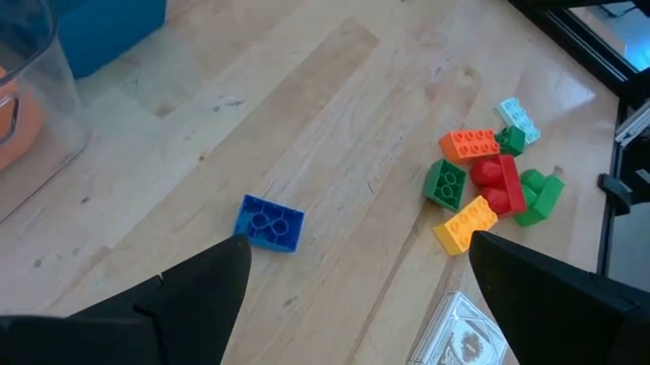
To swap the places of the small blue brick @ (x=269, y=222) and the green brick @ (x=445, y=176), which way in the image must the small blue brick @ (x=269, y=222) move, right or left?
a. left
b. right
b

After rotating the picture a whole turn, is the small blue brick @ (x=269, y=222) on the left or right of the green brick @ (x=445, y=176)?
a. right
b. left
b

